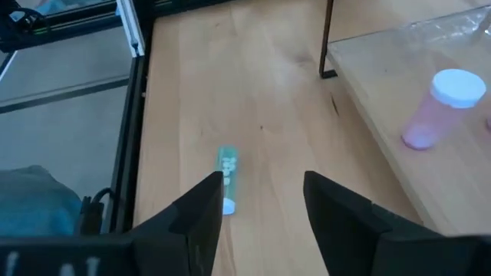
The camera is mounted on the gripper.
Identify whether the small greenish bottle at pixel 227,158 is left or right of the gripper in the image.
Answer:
left
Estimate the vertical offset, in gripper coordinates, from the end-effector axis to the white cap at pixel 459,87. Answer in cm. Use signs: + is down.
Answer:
-3.2
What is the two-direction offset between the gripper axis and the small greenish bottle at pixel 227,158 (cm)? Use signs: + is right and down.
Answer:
-3.0, 5.5
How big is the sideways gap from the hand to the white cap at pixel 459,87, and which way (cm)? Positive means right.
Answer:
11.9
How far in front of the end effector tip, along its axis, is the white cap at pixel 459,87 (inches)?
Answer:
2.3
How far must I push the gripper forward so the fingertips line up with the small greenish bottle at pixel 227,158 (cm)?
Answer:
14.2
